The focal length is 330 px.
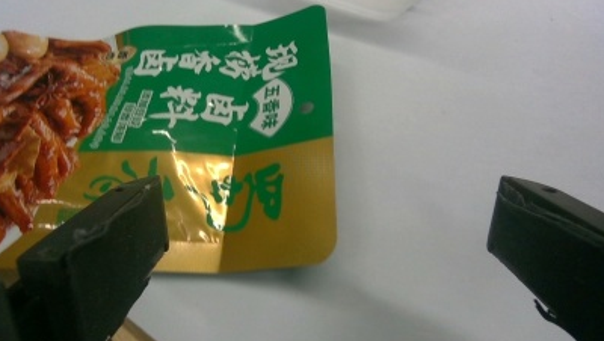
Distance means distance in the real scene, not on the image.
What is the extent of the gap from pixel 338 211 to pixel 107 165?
120 millimetres

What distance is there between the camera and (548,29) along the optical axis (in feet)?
0.786

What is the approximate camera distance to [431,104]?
0.203m

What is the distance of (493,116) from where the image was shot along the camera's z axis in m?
0.195

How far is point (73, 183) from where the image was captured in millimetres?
162

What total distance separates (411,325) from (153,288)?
11.3cm

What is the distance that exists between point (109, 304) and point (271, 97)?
13.9 centimetres

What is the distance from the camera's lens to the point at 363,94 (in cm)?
20.9

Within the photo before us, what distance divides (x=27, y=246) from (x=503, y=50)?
0.304 meters

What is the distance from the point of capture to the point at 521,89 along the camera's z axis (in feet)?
0.678

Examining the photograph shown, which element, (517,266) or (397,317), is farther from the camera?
(397,317)

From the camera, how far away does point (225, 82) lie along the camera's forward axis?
0.195 metres

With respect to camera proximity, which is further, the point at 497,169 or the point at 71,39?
the point at 71,39

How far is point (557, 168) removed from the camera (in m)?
0.175

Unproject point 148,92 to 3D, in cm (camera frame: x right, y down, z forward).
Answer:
(-8.9, -4.5, 18.9)

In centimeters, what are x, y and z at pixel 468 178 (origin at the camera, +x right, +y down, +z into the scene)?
(8.8, 0.4, 17.4)

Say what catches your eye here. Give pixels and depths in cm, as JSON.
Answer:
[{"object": "pouch", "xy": [228, 145], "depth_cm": 17.4}]

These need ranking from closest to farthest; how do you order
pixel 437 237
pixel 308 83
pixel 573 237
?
pixel 573 237 < pixel 437 237 < pixel 308 83
